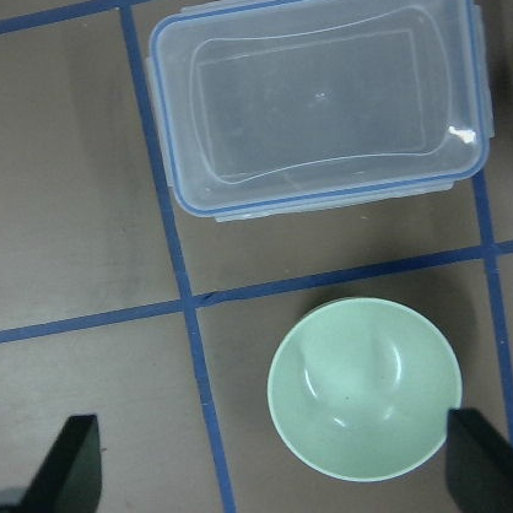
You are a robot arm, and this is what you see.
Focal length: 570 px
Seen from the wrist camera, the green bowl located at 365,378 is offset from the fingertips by 10 centimeters to the right.
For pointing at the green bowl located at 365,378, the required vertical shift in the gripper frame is down.
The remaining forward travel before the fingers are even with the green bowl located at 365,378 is 29 centimeters.
